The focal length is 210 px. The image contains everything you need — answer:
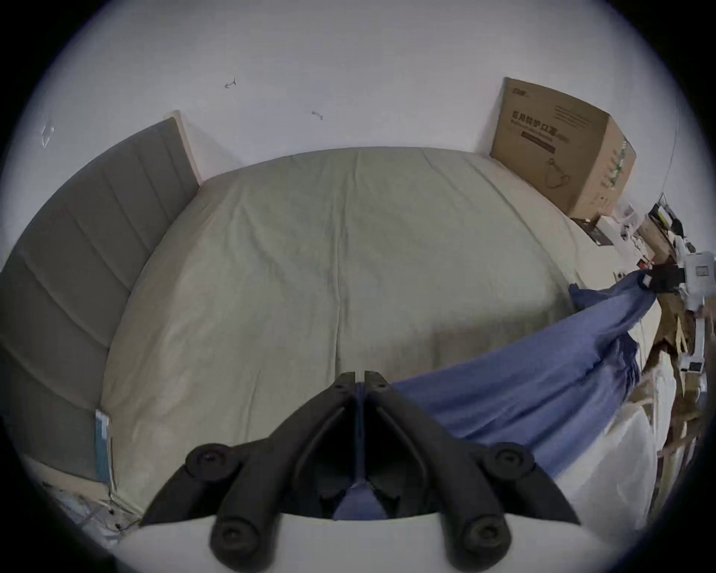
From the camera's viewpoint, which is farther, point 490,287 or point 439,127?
point 439,127

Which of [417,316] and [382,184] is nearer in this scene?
[417,316]

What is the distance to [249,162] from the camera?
30.37 inches

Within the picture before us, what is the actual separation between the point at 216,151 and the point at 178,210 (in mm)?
344

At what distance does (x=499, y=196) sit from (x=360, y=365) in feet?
2.19

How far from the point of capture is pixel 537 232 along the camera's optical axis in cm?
43.6

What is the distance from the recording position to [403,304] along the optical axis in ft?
1.01

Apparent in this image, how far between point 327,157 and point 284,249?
0.55 metres

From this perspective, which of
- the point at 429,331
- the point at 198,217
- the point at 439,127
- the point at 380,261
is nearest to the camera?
the point at 429,331

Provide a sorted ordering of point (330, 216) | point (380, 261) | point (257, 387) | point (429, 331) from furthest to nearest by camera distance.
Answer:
point (330, 216)
point (380, 261)
point (429, 331)
point (257, 387)

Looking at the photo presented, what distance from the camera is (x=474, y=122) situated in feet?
2.48

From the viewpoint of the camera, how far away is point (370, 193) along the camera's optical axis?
51.3 centimetres

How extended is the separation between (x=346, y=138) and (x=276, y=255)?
0.73m

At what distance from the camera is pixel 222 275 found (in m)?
0.35

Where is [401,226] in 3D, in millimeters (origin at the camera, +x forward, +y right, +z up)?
(422, 88, 125)

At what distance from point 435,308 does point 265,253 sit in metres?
0.32

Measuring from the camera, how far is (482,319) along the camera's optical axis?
287 millimetres

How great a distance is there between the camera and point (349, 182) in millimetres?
558

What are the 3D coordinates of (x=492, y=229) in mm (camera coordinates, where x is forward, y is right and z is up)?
(428, 318, 138)

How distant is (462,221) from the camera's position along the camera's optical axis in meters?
0.44

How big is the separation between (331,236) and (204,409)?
367 millimetres

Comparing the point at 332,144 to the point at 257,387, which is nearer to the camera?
the point at 257,387

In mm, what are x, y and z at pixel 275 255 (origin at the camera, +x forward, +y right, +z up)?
(377, -156, 60)
